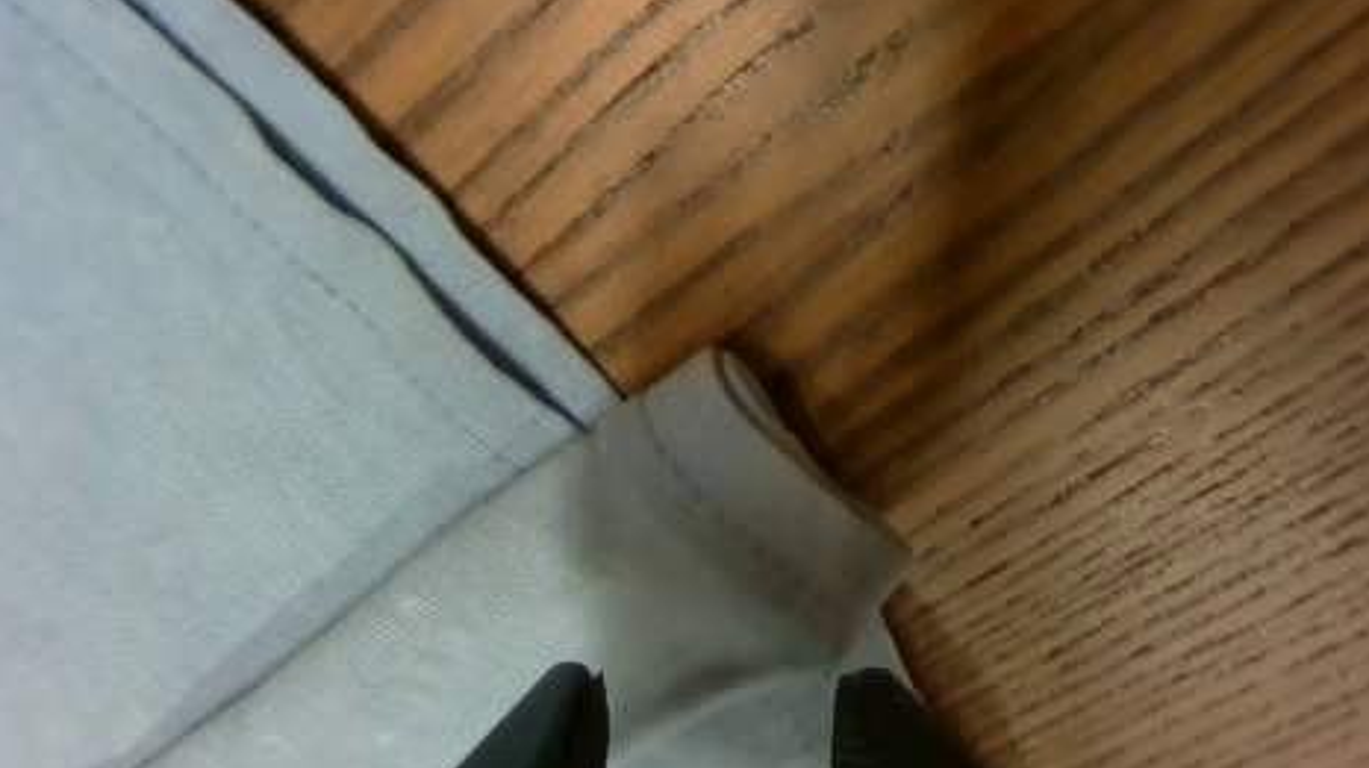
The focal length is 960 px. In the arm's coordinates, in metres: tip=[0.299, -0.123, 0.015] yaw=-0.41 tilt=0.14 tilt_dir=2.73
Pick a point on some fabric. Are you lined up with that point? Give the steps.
Fabric: at (216, 519)
Where the gripper would land: (738, 599)
Gap right in the picture ≈ -0.071 m
Gap up in the picture ≈ 0.000 m
Picture right, in the arm's axes = (cos(yaw), sin(yaw)) = (cos(-0.41), sin(-0.41)) = (0.917, -0.399)
Picture up, in the arm's axes = (-sin(yaw), cos(yaw)) = (0.399, 0.917)
Move = gap right × picture right + gap up × picture up = -0.071 × (0.917, -0.399) + 0.000 × (0.399, 0.917) = (-0.065, 0.028) m
Target = tip + move = (0.299, -0.123) + (-0.065, 0.028) = (0.234, -0.095) m
Length of the move = √((-0.065)² + 0.028²) = 0.071 m
Lined up (within 0.02 m)? 0.071 ≥ 0.02, so no
